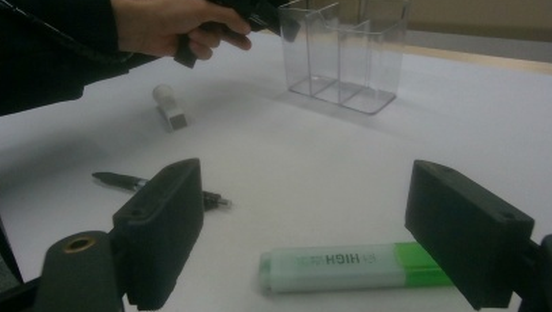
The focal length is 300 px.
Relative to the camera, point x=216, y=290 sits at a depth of 0.179 m.
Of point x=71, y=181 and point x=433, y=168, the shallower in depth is point x=433, y=168.
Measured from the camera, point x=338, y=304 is 0.164 m away.
